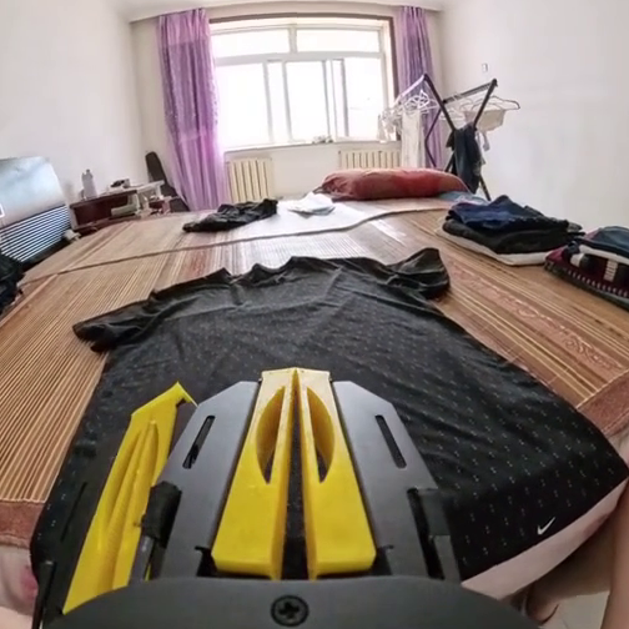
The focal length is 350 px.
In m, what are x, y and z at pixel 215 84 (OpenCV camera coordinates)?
(-1.254, -3.008, 3.935)

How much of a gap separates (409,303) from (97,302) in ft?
2.648

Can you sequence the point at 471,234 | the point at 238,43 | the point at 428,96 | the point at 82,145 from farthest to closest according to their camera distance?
the point at 238,43, the point at 428,96, the point at 82,145, the point at 471,234

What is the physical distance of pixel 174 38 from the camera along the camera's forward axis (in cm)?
353.2

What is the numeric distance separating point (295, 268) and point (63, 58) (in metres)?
2.934

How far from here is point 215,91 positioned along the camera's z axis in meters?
3.971

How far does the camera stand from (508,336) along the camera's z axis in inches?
22.47

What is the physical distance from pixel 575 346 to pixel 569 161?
3.292 meters

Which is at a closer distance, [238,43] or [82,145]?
[82,145]

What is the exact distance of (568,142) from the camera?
2600mm

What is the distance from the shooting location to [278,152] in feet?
14.957

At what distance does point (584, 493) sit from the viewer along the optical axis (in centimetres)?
29.8

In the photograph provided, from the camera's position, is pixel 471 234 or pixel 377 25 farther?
pixel 377 25

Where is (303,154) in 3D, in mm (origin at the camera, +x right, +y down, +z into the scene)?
(-134, -2223, 4620)

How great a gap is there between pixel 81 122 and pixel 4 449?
3.175 metres

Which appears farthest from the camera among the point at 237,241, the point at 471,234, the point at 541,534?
the point at 237,241

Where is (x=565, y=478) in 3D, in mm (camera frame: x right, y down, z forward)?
(286, 179, 312)

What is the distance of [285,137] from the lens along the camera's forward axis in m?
4.560

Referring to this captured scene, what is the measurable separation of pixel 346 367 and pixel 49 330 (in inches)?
28.90

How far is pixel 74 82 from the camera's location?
2195mm

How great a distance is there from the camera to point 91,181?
7.856ft

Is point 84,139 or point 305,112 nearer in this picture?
point 84,139

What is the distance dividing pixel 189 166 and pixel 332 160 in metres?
1.964
